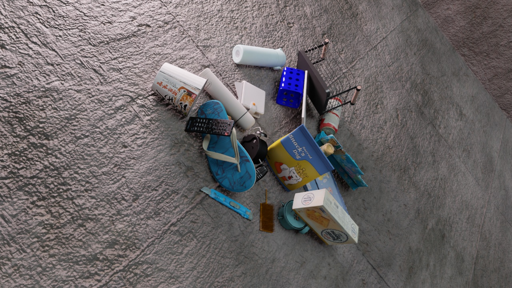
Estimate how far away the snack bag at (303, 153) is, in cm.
109.7
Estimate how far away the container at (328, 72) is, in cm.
133.1
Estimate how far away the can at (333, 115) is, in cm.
139.4
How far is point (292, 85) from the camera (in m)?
1.262
